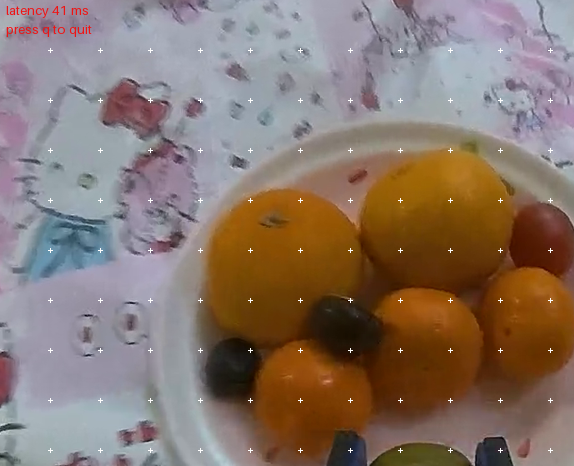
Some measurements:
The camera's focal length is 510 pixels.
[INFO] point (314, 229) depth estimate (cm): 18.6
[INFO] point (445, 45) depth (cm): 28.0
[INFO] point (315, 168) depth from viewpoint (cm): 23.8
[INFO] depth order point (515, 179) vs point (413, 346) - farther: point (515, 179)
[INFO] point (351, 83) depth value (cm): 26.1
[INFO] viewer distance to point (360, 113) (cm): 25.7
